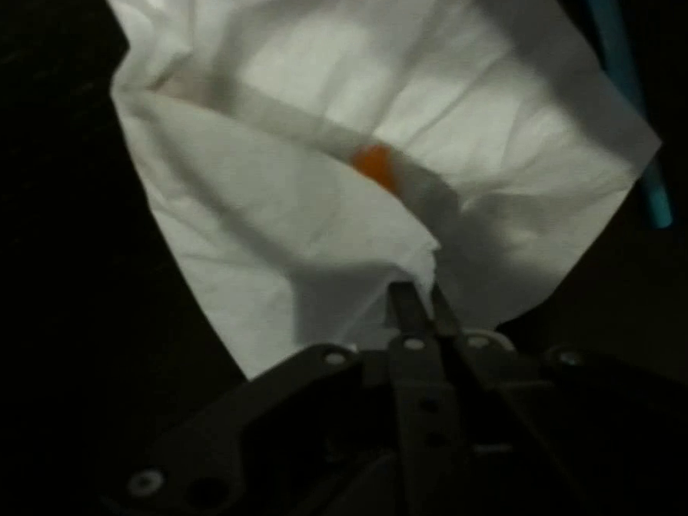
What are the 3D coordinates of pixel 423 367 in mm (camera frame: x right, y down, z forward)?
(16, 23, 119)

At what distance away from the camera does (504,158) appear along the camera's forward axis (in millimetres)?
173

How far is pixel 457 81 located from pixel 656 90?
78mm

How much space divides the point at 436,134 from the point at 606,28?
57mm

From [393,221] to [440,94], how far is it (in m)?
0.038

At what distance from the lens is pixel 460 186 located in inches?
6.92

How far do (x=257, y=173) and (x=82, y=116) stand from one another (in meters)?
0.048

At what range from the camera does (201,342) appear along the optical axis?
21.2 centimetres

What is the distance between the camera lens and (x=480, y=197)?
178 millimetres

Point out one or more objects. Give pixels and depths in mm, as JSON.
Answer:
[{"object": "thin straight stick", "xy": [617, 53], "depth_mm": 172}, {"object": "creased white paper sheet", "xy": [342, 216], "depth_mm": 164}]

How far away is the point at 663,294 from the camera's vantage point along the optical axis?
26.3 centimetres

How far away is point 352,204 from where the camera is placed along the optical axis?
0.163 meters

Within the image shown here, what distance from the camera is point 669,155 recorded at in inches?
8.37

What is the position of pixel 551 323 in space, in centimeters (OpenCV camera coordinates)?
(9.1, 2.9, 25.5)

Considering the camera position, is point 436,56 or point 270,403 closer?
point 270,403

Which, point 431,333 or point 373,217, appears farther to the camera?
point 373,217

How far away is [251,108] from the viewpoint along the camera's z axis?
0.503ft
